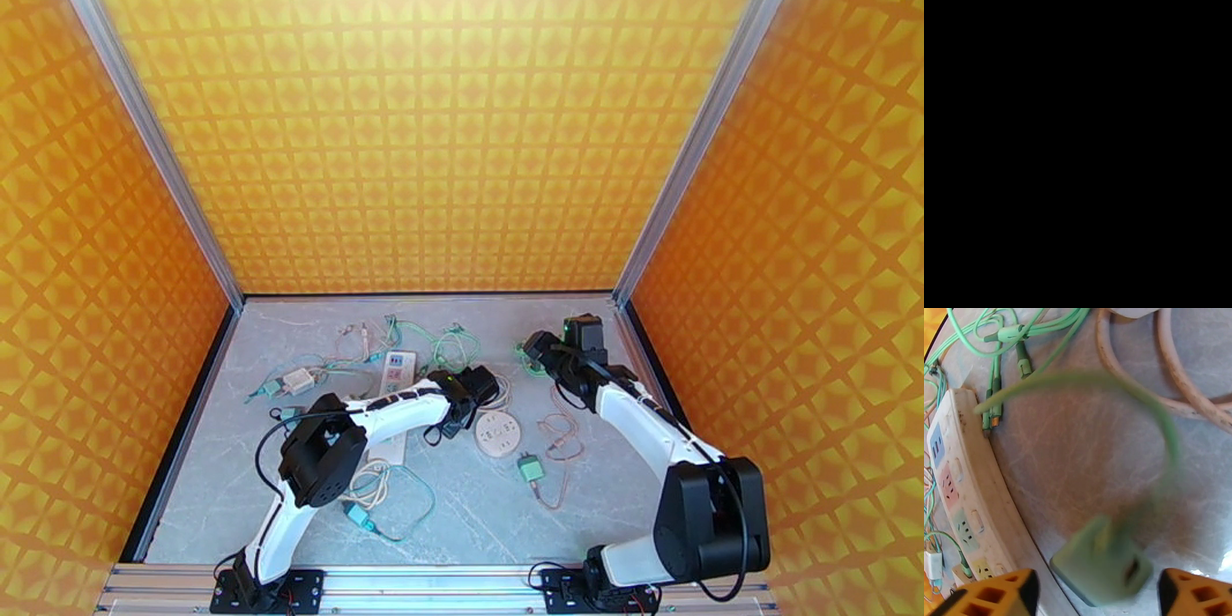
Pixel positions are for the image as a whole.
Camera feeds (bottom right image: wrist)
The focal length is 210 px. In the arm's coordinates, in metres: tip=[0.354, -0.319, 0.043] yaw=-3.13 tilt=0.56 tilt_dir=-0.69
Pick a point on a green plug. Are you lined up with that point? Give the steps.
Green plug: pixel (1101, 561)
Going straight down, the gripper lands at: (1107, 566)
Gap right in the picture ≈ -0.003 m
Gap up in the picture ≈ 0.002 m
Picture right, in the arm's axes = (cos(yaw), sin(yaw)) = (cos(-3.13), sin(-3.13)) = (-1.000, -0.012)
Picture up, in the arm's axes = (-sin(yaw), cos(yaw)) = (0.012, -1.000)
Move = gap right × picture right + gap up × picture up = -0.003 × (-1.000, -0.012) + 0.002 × (0.012, -1.000) = (0.003, -0.002) m
Target = tip + move = (0.354, -0.319) + (0.003, -0.002) = (0.357, -0.321) m
Length of the move = √(0.003² + (-0.002)²) = 0.004 m
Lined up (within 0.02 m)? 0.004 < 0.02, so yes
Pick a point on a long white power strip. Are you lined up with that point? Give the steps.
Long white power strip: pixel (957, 495)
Going straight down, the gripper lands at: (1107, 566)
Gap right in the picture ≈ -0.126 m
Gap up in the picture ≈ 0.020 m
Picture right, in the arm's axes = (cos(yaw), sin(yaw)) = (cos(-3.13), sin(-3.13)) = (-1.000, -0.012)
Picture up, in the arm's axes = (-sin(yaw), cos(yaw)) = (0.012, -1.000)
Move = gap right × picture right + gap up × picture up = -0.126 × (-1.000, -0.012) + 0.020 × (0.012, -1.000) = (0.126, -0.018) m
Target = tip + move = (0.354, -0.319) + (0.126, -0.018) = (0.480, -0.337) m
Length of the move = √(0.126² + (-0.018)²) = 0.127 m
Lined up (within 0.02 m)? 0.127 ≥ 0.02, so no
